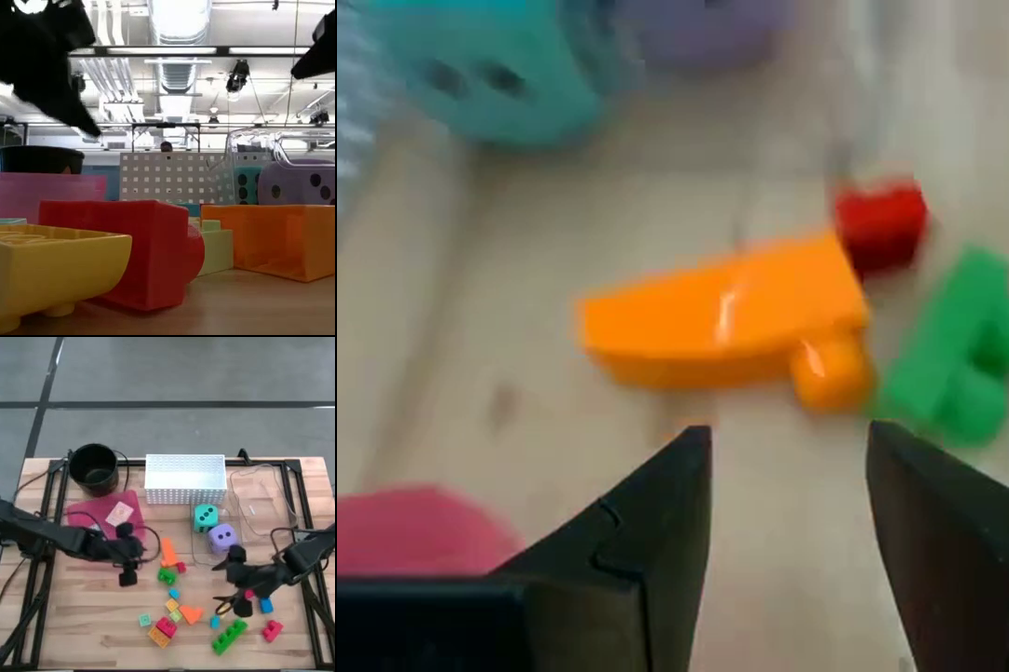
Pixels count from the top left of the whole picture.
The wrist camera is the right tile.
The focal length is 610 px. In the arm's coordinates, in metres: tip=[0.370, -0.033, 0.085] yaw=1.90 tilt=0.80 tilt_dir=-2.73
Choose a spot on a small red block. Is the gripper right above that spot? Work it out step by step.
Small red block: at (881, 221)
Where the gripper would land: (799, 532)
Offset right in the picture ≈ 0.033 m
Offset up in the picture ≈ 0.100 m
Picture right, in the arm's axes = (cos(yaw), sin(yaw)) = (cos(1.90), sin(1.90)) = (-0.323, 0.946)
Picture up, in the arm's axes = (-sin(yaw), cos(yaw)) = (-0.946, -0.323)
Move = offset right × picture right + offset up × picture up = 0.033 × (-0.323, 0.946) + 0.100 × (-0.946, -0.323) = (-0.105, -0.001) m
New position = tip + move = (0.370, -0.033) + (-0.105, -0.001) = (0.265, -0.034) m
Distance to move = √((-0.105)² + (-0.001)²) = 0.105 m
Lined up (within 0.02 m)? 0.105 ≥ 0.02, so no
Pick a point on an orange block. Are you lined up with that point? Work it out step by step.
Orange block: at (726, 327)
Where the gripper would land: (799, 532)
Offset right in the picture ≈ -0.021 m
Offset up in the picture ≈ 0.061 m
Picture right, in the arm's axes = (cos(yaw), sin(yaw)) = (cos(1.90), sin(1.90)) = (-0.323, 0.946)
Picture up, in the arm's axes = (-sin(yaw), cos(yaw)) = (-0.946, -0.323)
Move = offset right × picture right + offset up × picture up = -0.021 × (-0.323, 0.946) + 0.061 × (-0.946, -0.323) = (-0.051, -0.040) m
New position = tip + move = (0.370, -0.033) + (-0.051, -0.040) = (0.319, -0.073) m
Distance to move = √((-0.051)² + (-0.040)²) = 0.065 m
Lined up (within 0.02 m)? 0.065 ≥ 0.02, so no
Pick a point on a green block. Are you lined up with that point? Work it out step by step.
Green block: at (957, 346)
Where the gripper would land: (799, 532)
Offset right in the picture ≈ 0.052 m
Offset up in the picture ≈ 0.051 m
Picture right, in the arm's axes = (cos(yaw), sin(yaw)) = (cos(1.90), sin(1.90)) = (-0.323, 0.946)
Picture up, in the arm's axes = (-sin(yaw), cos(yaw)) = (-0.946, -0.323)
Move = offset right × picture right + offset up × picture up = 0.052 × (-0.323, 0.946) + 0.051 × (-0.946, -0.323) = (-0.065, 0.033) m
New position = tip + move = (0.370, -0.033) + (-0.065, 0.033) = (0.305, 0.000) m
Distance to move = √((-0.065)² + 0.033²) = 0.073 m
Lined up (within 0.02 m)? 0.073 ≥ 0.02, so no
